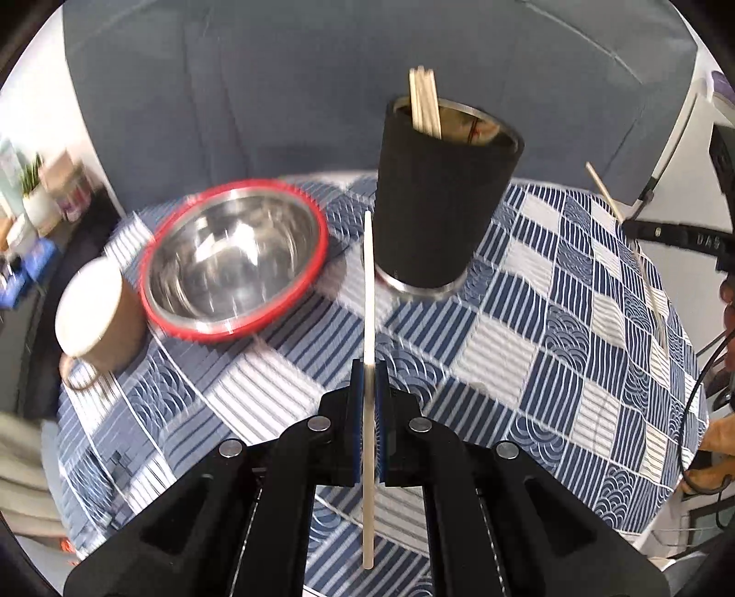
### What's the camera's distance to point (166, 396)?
About 19.7 cm

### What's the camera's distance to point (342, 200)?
About 35.1 cm

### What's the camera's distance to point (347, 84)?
About 26.5 cm

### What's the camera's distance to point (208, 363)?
About 22.1 cm

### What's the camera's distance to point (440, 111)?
About 20.5 cm

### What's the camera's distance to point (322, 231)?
About 23.2 cm

